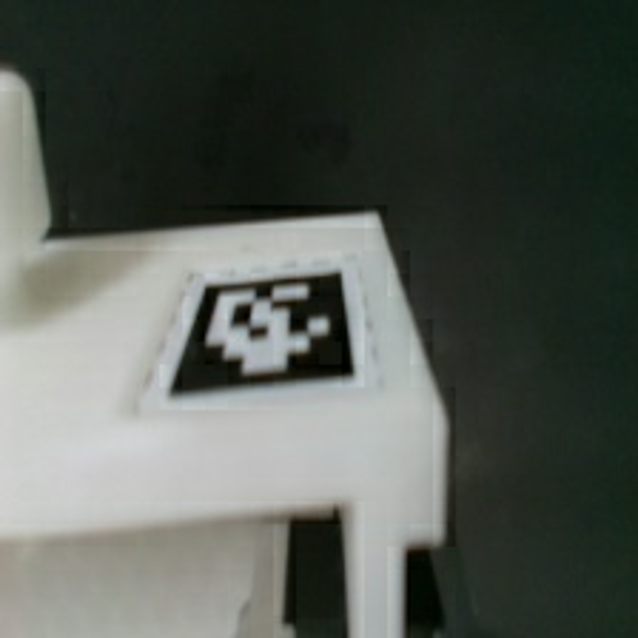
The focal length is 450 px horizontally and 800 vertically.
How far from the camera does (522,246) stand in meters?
0.137

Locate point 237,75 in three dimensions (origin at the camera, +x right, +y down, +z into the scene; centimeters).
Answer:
(-2.3, -3.6, 12.2)

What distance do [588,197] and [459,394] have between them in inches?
1.97

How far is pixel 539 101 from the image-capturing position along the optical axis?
12.7cm

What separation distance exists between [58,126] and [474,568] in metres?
0.155

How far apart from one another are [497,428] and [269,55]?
0.325ft

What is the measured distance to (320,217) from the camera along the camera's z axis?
0.130m

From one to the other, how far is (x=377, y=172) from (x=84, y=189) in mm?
83

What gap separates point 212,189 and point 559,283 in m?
0.107

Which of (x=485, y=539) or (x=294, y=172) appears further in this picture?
(x=485, y=539)

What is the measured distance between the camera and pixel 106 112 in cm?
12.2

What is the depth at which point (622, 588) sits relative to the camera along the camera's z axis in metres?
0.169

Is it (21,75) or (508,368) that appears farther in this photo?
(508,368)

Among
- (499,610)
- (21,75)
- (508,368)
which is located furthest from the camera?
(499,610)

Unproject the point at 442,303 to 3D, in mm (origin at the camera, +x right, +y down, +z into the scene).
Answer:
(37, -2, 139)

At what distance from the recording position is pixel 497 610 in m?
0.168

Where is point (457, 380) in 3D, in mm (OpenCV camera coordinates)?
(43, 12, 146)

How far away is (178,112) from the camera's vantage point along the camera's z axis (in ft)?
0.403

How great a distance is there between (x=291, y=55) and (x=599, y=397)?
11.8cm

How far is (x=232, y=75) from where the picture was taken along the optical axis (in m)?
0.122

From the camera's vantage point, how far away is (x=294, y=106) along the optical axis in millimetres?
124

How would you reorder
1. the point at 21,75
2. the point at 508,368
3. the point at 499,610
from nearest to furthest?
the point at 21,75, the point at 508,368, the point at 499,610
